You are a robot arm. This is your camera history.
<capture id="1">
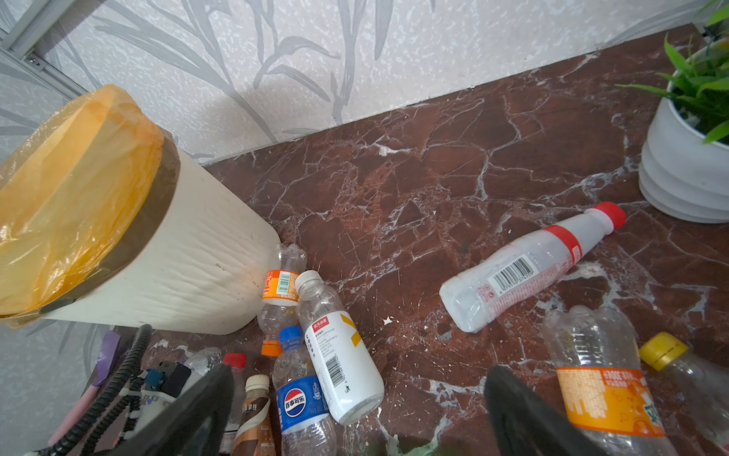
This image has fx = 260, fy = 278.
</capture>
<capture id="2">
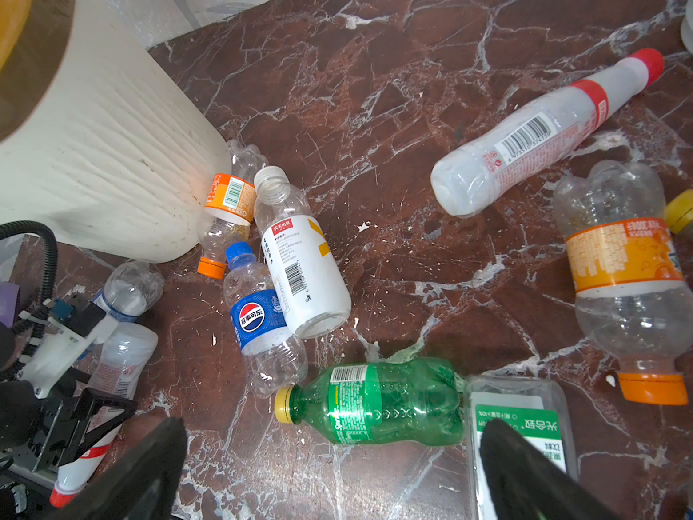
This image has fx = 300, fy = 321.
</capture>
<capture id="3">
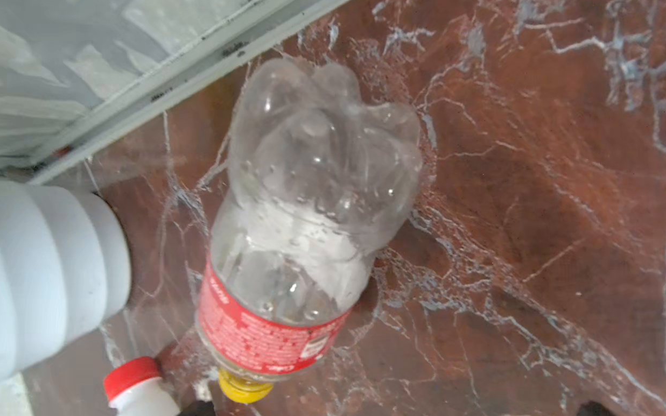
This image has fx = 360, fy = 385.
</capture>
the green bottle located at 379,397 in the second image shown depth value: 23.8 centimetres
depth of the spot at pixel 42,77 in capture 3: 30.3 centimetres
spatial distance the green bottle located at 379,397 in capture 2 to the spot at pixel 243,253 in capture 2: 20.3 centimetres
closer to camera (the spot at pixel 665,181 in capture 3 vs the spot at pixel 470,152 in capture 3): The spot at pixel 665,181 in capture 3
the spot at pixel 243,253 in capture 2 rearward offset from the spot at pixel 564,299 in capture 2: 6.5 centimetres
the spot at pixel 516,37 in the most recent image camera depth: 11.8 centimetres
